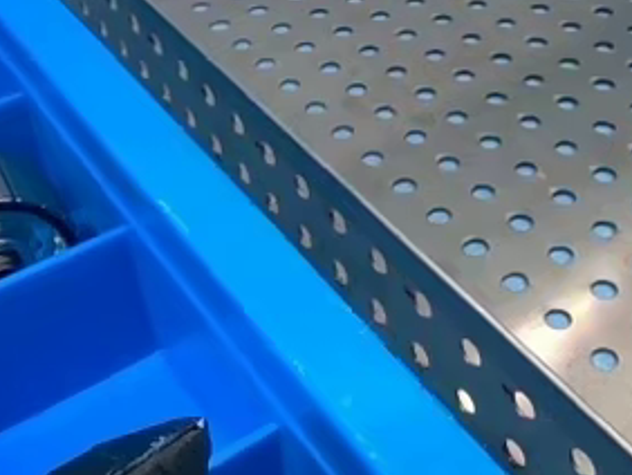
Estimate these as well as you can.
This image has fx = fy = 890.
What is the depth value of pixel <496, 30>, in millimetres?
I'd say 325 mm.
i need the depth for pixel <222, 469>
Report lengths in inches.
Roughly 5.3 in from the viewpoint.
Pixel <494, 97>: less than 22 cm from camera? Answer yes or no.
No.
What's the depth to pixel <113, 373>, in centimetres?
19.0 cm from the camera.
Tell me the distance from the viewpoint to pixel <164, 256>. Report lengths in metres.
The camera is 0.156 m from pixel <164, 256>.
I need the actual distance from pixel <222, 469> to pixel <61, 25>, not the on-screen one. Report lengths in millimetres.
Roughly 104 mm.
